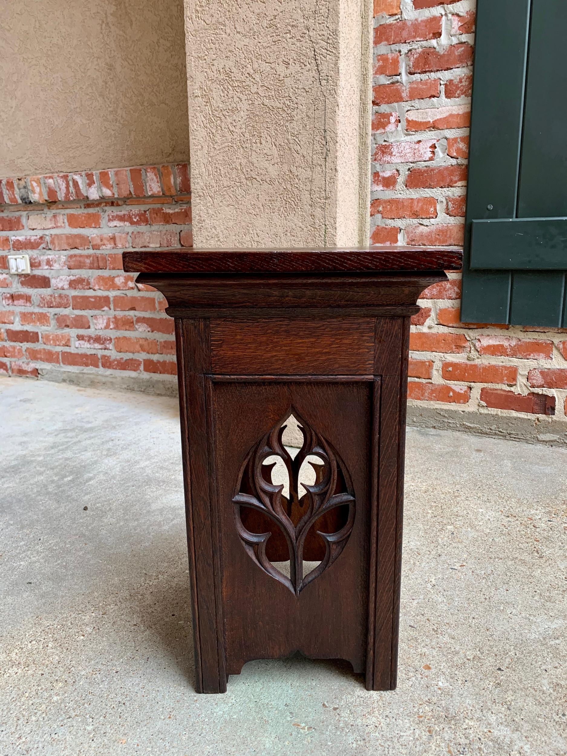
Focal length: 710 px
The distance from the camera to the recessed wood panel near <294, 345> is 82.1 centimetres.
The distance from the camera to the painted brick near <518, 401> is 173.4 centimetres.
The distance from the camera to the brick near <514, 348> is 171.9 centimetres.
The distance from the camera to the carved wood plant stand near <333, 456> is 86.4 centimetres.
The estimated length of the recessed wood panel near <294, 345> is 18.8 centimetres.
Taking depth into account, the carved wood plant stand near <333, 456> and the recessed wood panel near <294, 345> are 14.8 centimetres apart.
